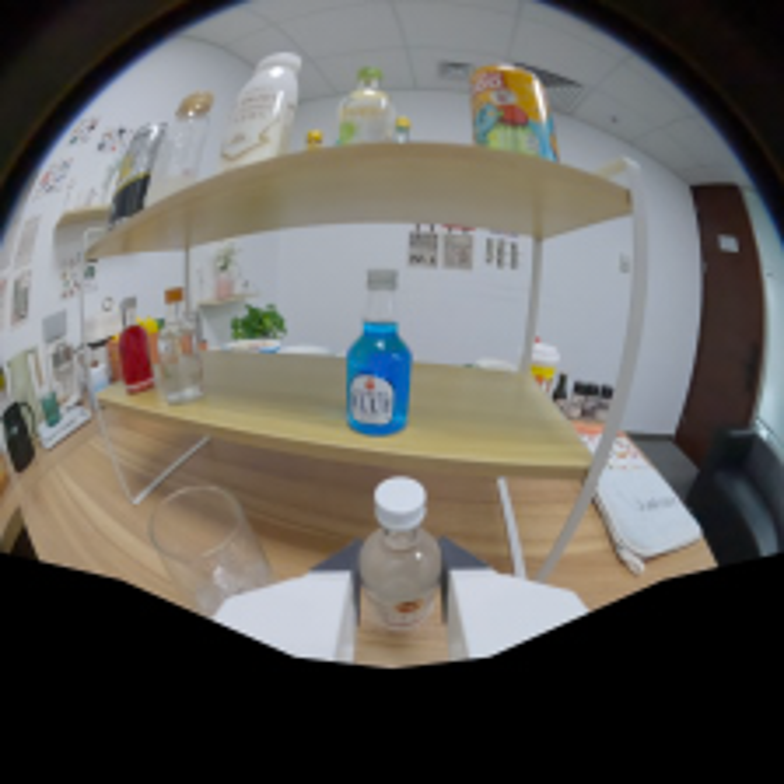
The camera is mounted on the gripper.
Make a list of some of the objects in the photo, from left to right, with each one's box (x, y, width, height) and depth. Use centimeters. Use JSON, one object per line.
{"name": "clear drinking glass", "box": [150, 486, 123, 130], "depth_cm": 16.5}
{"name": "clear glass bottle", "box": [158, 287, 45, 115], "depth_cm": 20.0}
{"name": "green potted plant", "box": [231, 304, 56, 50], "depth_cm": 135.0}
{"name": "blue liquid bottle", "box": [346, 270, 67, 168], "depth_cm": 17.1}

